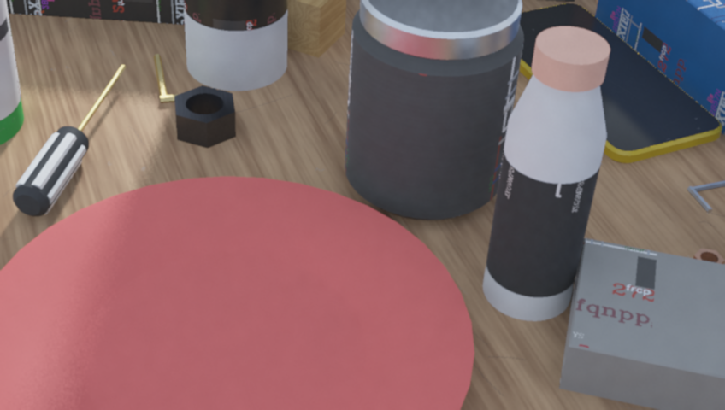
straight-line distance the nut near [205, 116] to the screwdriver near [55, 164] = 8.6 centimeters
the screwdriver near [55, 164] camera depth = 58.9 centimeters
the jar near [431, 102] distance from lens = 54.7 centimeters
